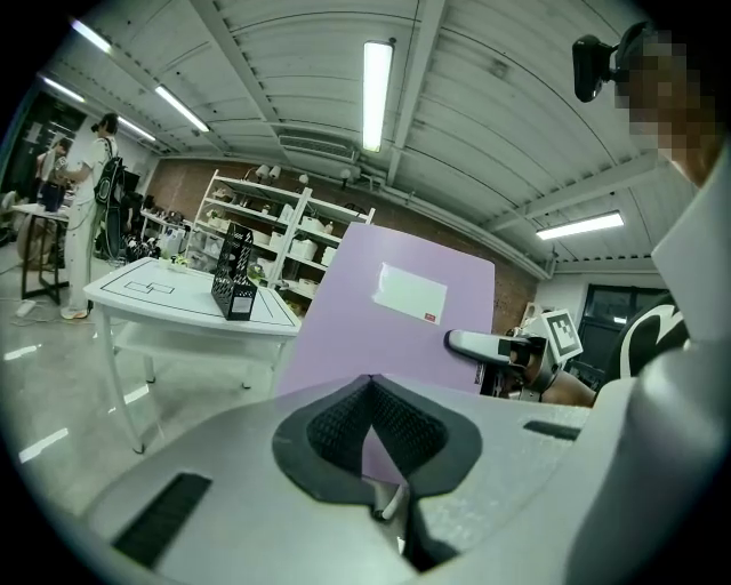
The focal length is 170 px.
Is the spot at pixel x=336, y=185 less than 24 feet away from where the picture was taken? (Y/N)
Y
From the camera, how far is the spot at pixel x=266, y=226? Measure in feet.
About 9.6 feet
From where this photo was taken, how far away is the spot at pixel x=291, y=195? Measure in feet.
About 7.5 feet
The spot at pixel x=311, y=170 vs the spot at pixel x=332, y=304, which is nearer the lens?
The spot at pixel x=332, y=304
